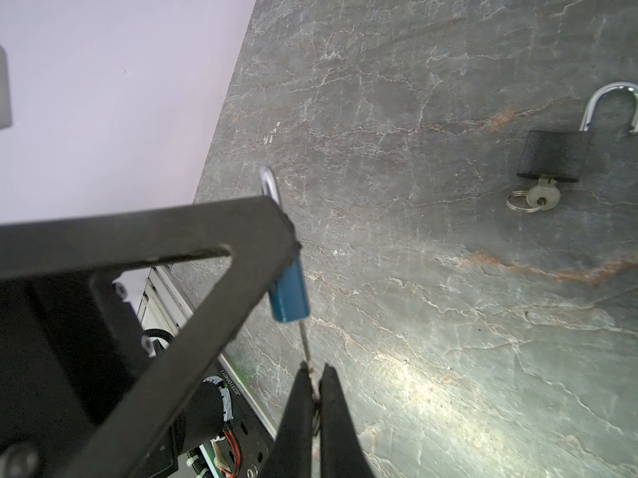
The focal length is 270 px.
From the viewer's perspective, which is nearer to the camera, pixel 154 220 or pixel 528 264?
pixel 154 220

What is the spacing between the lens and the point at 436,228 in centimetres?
22.2

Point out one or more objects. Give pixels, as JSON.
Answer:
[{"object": "key", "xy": [305, 343]}]

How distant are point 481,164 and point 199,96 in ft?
1.507

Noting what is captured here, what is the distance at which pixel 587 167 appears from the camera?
17.1cm

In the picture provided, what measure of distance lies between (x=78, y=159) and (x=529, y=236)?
56.1cm

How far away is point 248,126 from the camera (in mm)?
403

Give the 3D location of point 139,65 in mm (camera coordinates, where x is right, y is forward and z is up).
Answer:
(-274, 396, 248)

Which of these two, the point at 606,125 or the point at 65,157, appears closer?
the point at 606,125

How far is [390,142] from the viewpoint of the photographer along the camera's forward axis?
10.07 inches

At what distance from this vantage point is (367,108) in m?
0.276

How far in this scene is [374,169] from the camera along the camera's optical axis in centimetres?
26.3

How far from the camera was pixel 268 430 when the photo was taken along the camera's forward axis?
6.8cm

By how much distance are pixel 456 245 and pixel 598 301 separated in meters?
0.082

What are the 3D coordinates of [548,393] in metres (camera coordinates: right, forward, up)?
(0.143, 0.173, -0.090)

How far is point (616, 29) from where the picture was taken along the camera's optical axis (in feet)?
0.554

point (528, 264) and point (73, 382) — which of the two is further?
point (528, 264)

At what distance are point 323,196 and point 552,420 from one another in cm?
24.0
